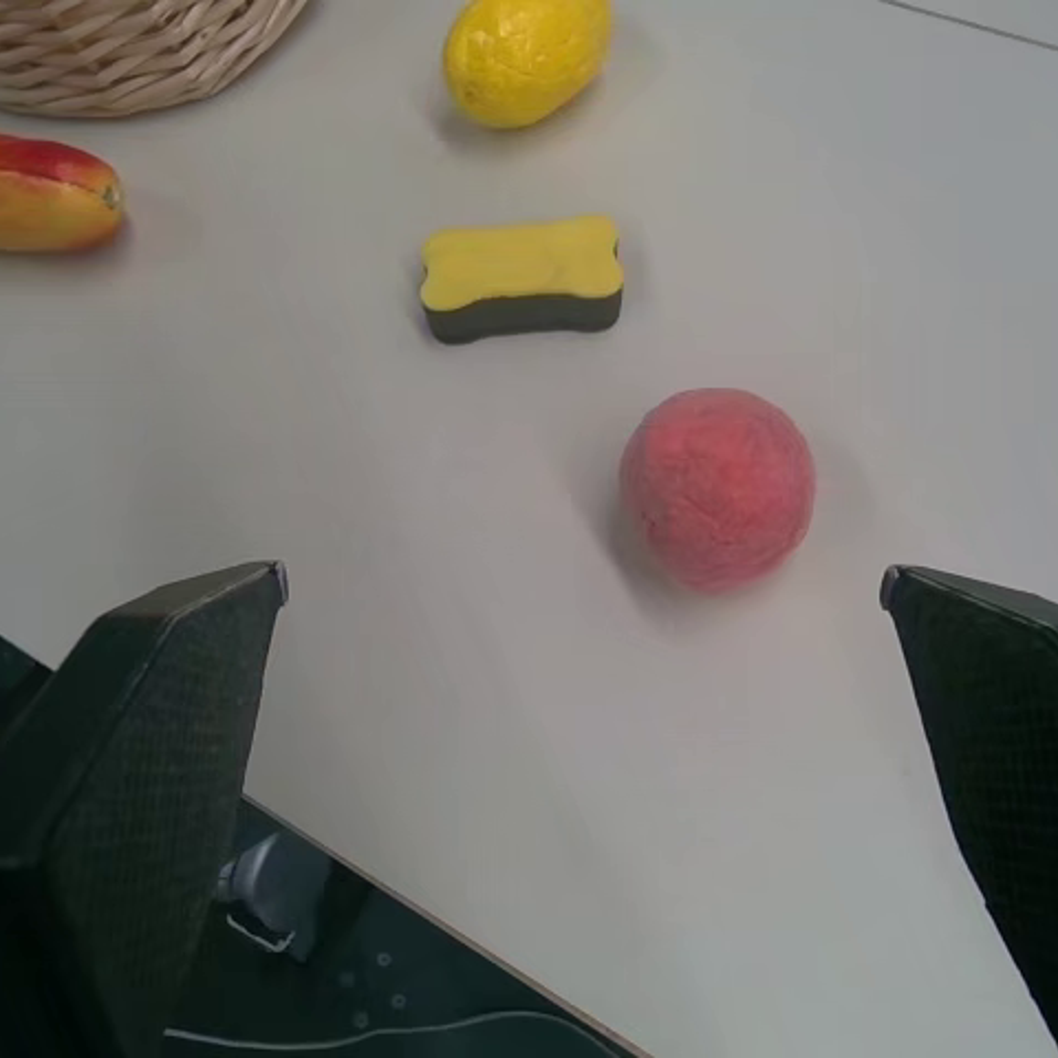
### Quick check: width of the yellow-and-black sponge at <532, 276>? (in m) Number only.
0.036

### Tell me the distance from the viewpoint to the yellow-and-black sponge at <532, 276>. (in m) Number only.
0.300

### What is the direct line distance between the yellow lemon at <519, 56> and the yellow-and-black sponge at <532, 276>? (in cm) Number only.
8.8

